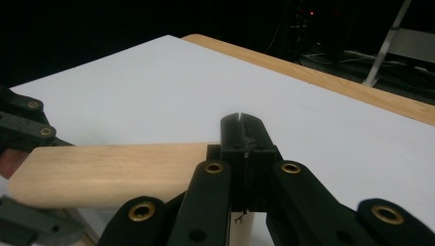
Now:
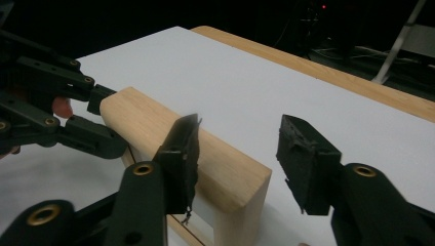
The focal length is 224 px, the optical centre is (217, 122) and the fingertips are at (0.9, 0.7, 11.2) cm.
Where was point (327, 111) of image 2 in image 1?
[322, 116]
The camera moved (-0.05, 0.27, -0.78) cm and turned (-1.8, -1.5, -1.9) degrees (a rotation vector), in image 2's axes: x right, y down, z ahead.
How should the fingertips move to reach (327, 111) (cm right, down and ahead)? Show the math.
In image 1: (322, 116)
Lens distortion: small
Corrected for the turn = (322, 116) rotated by (1.8, 1.5, 1.9) degrees = (330, 112)
Parallax in x = 330 - 327 = 3 px, too small to triangulate
Depth by eye ≈ 32.9 cm
Right of the camera ≈ 16.4 cm
Down from the camera ≈ -1.7 cm
Offset = (right, down, depth) - fingertips = (16.4, -1.7, 32.9) - (0.9, 0.7, 11.2) = (15.5, -2.4, 21.7) cm
Is that point where the fingertips would close? no
